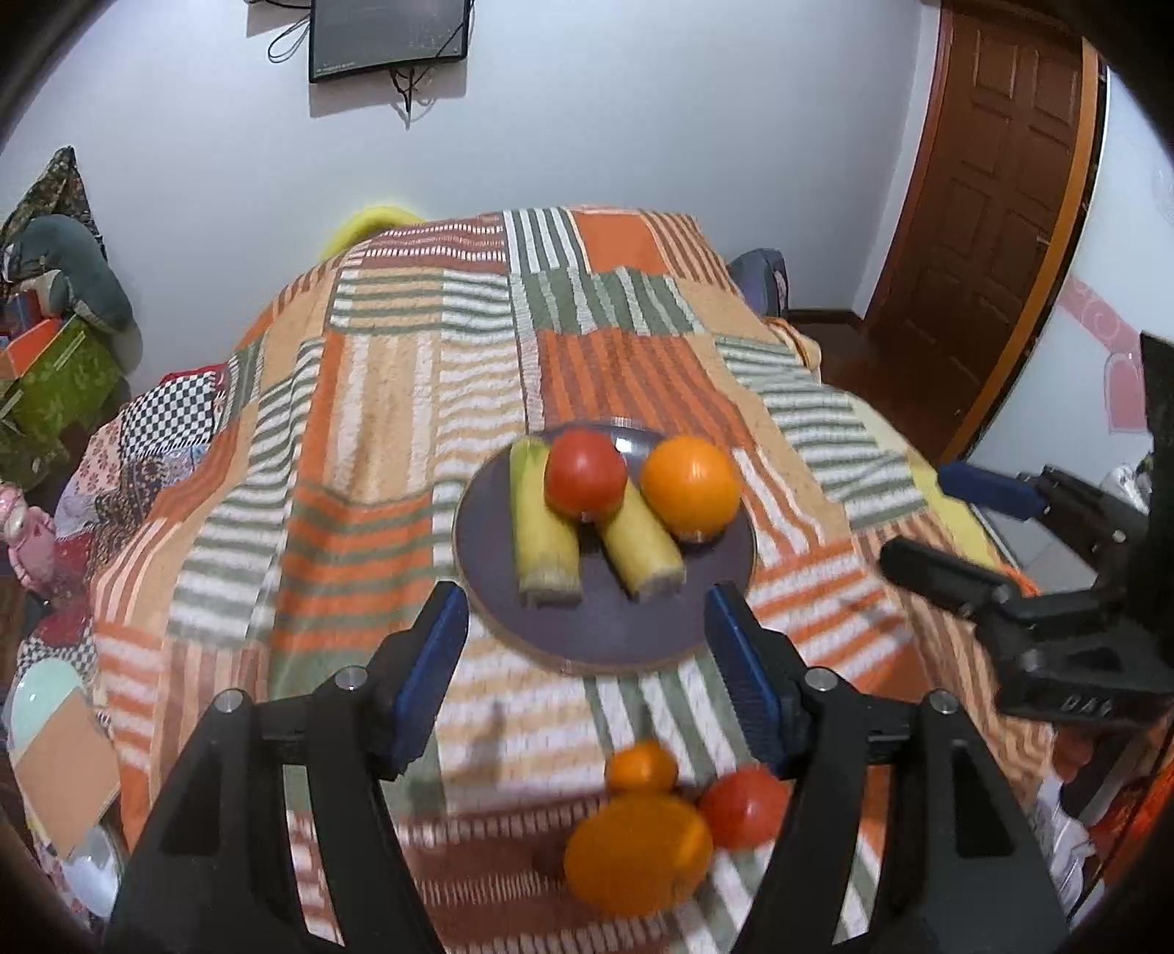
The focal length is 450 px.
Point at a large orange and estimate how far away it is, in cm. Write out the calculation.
Location: (690, 486)
Endpoints: (658, 443), (725, 527)
Apparent span = sqrt((725 - 658)**2 + (527 - 443)**2) = 107 px
True span ~ 6.7 cm
Depth = focal length * true span / apparent span = 450 * 6.7 / 107 = 28.2 cm
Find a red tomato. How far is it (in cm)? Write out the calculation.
Location: (585, 474)
Endpoints: (577, 522), (595, 430)
Apparent span = sqrt((595 - 577)**2 + (522 - 430)**2) = 94 px
True span ~ 5.3 cm
Depth = focal length * true span / apparent span = 450 * 5.3 / 94 = 25.4 cm
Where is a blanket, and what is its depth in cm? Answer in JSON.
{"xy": [412, 412], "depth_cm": 37.3}
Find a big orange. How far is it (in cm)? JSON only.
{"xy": [639, 856], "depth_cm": 12.5}
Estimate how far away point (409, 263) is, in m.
0.447
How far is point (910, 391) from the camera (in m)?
1.671
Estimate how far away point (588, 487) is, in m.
0.245
